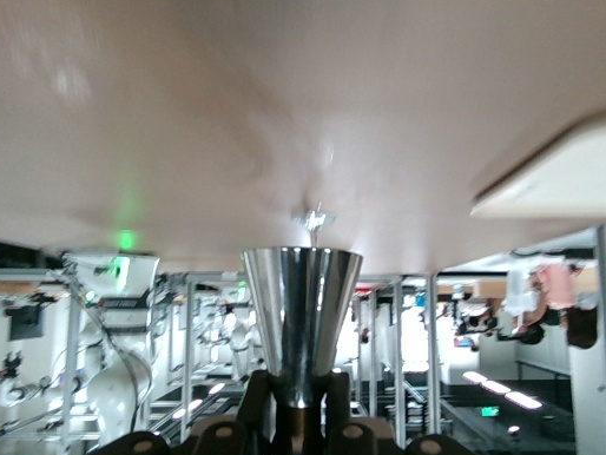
d(the point at (473, 30), the shiny metal cone-shaped cup near (302, 314)) ... 17.0 cm
the point at (106, 251)/the shiny metal cone-shaped cup near (302, 314) closer to camera ... the shiny metal cone-shaped cup near (302, 314)
greater camera distance (the point at (454, 73), the point at (127, 427)) ... the point at (127, 427)
the point at (165, 446) depth estimate ... 11.2 cm
the point at (473, 30) depth from viewpoint ... 22.1 cm
closer: the point at (239, 232) or the point at (113, 371) ... the point at (239, 232)
point-to-point distance the point at (127, 427)–the point at (239, 232) ... 64.0 cm
